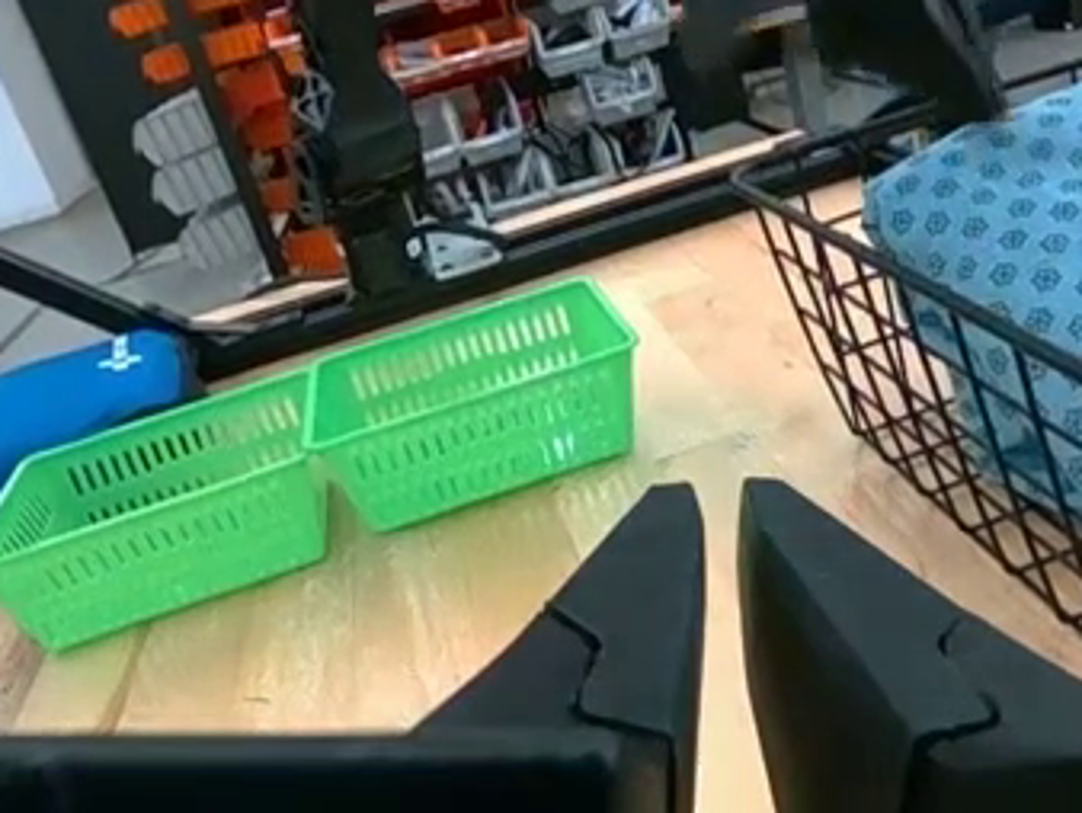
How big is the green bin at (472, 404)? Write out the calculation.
Real span ≈ 14.0 cm
Edge pixels: (320, 457), (633, 352)
Span in pixels = √((633 - 320)² + (457 - 352)²) = 330 px
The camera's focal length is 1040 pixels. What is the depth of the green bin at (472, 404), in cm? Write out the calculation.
Depth = focal length · real span / span in pixels = 1040 · 14.0 / 330 = 44.1 cm
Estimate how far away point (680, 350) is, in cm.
57.3
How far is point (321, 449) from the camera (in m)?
0.432
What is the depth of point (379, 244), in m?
0.731
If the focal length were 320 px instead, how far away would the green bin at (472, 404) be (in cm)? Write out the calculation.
Depth = focal length · real span / span in pixels = 320 · 14.0 / 330 = 13.6 cm
